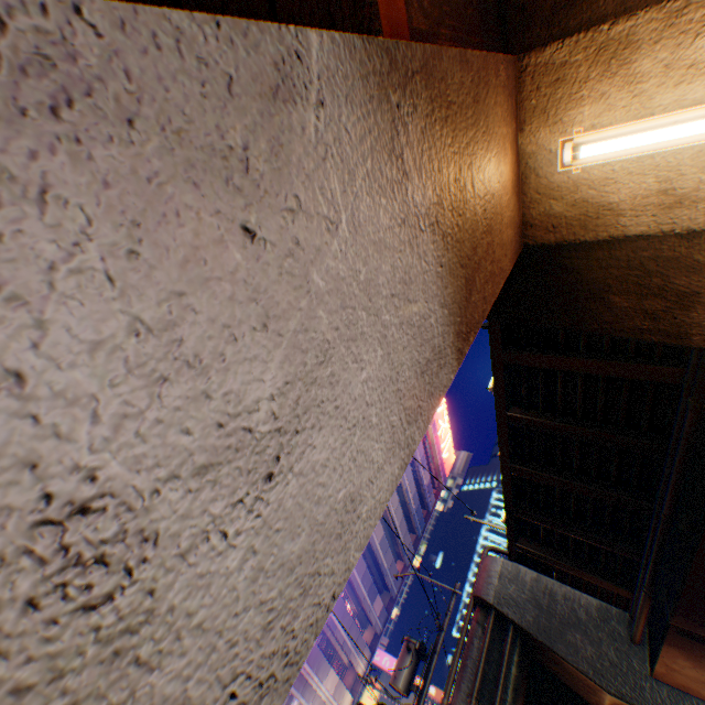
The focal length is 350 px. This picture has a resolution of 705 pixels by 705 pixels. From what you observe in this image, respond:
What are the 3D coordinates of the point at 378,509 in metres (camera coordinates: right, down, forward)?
(0.10, 0.60, 1.35)

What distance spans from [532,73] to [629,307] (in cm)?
267

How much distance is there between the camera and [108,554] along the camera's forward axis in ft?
1.91

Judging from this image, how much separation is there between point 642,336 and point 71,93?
508 cm

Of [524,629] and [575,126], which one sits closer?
[575,126]

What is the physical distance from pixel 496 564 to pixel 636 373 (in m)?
8.22

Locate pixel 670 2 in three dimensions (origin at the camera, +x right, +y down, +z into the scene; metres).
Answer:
(2.02, -2.22, 2.24)

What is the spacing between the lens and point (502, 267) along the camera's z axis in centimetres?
282

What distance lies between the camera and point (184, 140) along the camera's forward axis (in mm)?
642

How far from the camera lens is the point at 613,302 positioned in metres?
4.03

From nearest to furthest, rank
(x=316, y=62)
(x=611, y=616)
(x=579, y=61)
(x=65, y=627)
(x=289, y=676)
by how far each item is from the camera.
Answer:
(x=65, y=627) < (x=316, y=62) < (x=289, y=676) < (x=579, y=61) < (x=611, y=616)

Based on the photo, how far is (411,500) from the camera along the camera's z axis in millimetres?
34875

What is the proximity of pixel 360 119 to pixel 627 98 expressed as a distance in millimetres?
2695

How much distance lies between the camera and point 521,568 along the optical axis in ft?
36.1

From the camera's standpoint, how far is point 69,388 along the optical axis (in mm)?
524

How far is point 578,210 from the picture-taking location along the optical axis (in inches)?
120

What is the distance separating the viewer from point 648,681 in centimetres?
832

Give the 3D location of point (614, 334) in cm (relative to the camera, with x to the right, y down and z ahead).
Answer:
(311, -22, 419)

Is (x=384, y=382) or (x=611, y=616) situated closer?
(x=384, y=382)

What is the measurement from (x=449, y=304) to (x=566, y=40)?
7.74 feet

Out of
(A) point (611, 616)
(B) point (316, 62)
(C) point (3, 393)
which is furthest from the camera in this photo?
(A) point (611, 616)

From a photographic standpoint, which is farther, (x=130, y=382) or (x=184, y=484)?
(x=184, y=484)

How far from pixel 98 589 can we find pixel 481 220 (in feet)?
7.94
